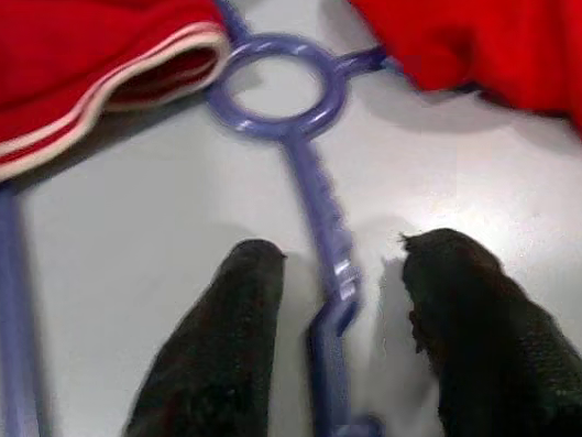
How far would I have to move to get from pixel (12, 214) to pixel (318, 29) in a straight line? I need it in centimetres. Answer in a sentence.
The straight-line distance between pixel (12, 214) and pixel (318, 29) is 11.8 cm.

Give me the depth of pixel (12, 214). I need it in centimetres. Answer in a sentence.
Looking through the camera, pixel (12, 214) is about 11.9 cm away.

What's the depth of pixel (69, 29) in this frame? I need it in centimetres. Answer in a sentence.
The picture puts pixel (69, 29) at a depth of 11.5 cm.

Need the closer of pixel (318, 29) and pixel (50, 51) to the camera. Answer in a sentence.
For pixel (318, 29) versus pixel (50, 51), closer to the camera is pixel (50, 51).

